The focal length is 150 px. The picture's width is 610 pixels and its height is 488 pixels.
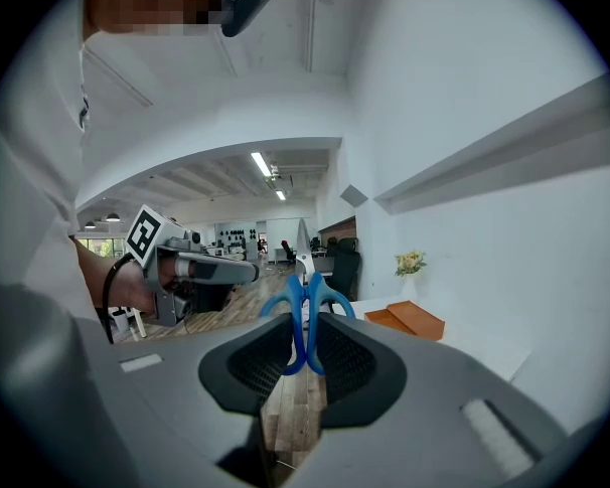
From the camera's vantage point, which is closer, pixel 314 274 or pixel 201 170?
pixel 314 274

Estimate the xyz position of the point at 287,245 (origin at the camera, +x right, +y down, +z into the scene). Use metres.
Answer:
(-0.616, 0.036, 5.241)

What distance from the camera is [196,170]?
3.510m

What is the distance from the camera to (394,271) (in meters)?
1.222

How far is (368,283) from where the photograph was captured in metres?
1.340

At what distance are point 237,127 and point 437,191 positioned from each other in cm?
185.7

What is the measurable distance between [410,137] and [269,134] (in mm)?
1265

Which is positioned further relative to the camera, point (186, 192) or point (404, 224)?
point (186, 192)

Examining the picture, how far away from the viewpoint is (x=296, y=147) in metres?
1.497

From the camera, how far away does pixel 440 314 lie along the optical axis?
0.667m

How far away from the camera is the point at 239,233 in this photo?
5.133 m

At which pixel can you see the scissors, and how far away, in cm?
[302,293], 12.1 cm

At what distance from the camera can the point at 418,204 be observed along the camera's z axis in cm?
85.8

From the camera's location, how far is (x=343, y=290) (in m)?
1.577

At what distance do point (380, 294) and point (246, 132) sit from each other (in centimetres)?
206.3

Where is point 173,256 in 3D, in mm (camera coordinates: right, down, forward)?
(-173, 17, 164)

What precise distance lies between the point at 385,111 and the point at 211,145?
1.648 meters

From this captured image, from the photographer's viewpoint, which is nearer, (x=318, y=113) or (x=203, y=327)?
(x=318, y=113)
